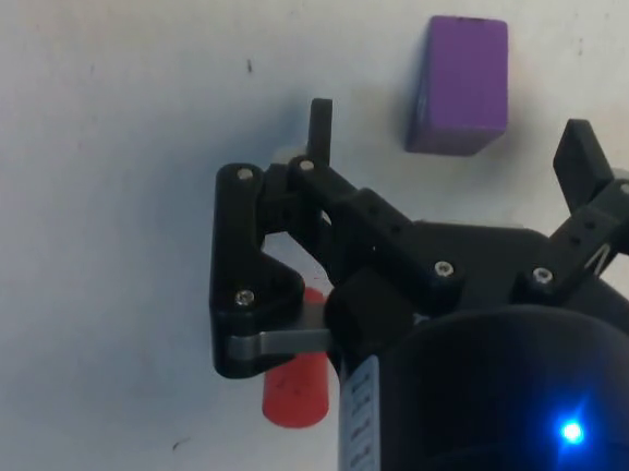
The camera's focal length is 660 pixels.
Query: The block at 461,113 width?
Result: 3.1 cm.
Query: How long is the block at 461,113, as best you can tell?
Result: 5.3 cm.
